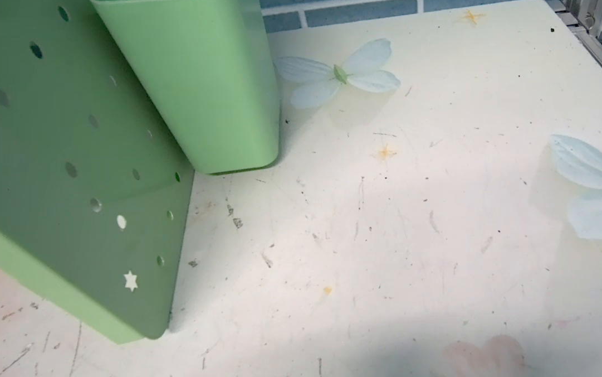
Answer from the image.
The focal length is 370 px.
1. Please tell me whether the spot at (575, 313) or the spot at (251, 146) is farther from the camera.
The spot at (251, 146).
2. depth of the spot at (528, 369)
14.2 cm.
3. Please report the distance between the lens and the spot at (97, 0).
20.0 cm.
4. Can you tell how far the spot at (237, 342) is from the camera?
19.3 cm.
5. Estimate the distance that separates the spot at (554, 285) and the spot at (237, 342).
16.1 cm.
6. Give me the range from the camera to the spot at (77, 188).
17.9 cm.
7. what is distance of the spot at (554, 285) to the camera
16.2 cm.
